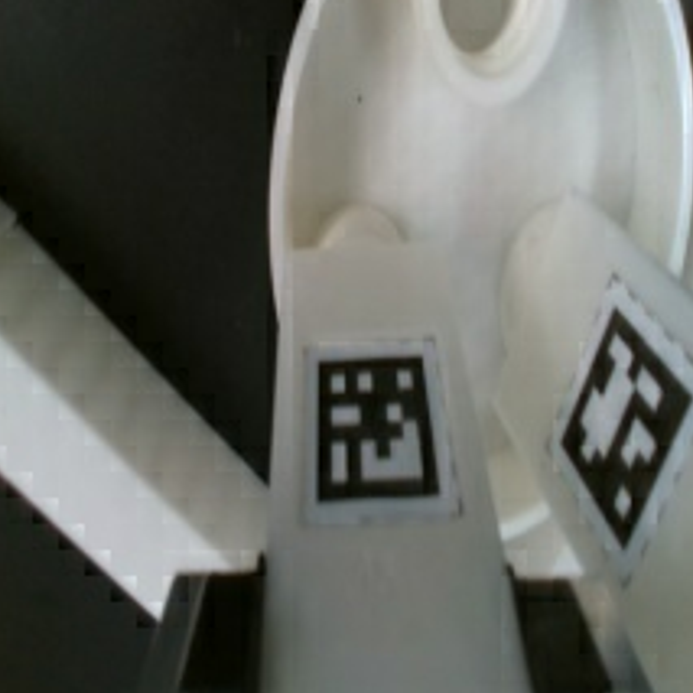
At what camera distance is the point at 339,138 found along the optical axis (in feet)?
0.453

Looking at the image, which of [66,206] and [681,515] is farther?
[66,206]

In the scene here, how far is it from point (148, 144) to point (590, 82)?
12.2 centimetres

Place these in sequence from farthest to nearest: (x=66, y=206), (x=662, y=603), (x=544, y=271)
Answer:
(x=66, y=206), (x=544, y=271), (x=662, y=603)

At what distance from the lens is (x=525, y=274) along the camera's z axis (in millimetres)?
145

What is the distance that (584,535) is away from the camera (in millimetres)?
102

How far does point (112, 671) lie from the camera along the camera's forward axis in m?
0.186

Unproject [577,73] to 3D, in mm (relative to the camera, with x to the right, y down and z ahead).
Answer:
(62, -41, 138)

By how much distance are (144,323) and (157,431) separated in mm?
21

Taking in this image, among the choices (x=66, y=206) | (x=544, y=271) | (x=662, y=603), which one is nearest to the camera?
(x=662, y=603)

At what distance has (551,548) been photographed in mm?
148

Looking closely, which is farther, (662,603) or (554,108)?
(554,108)

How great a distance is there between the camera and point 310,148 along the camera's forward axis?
13.6cm

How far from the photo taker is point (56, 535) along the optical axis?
0.564 ft

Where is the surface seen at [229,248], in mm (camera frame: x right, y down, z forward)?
(-35, -16, 151)

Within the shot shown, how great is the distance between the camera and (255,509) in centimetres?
15.6

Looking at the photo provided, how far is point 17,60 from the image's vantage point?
0.137 meters

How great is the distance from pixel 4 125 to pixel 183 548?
0.267 ft

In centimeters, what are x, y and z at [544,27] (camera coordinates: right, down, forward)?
(4.6, -4.2, 12.0)

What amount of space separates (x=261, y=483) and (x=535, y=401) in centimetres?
8.6

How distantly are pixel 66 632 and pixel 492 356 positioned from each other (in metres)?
0.154

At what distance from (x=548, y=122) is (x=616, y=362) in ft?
0.166
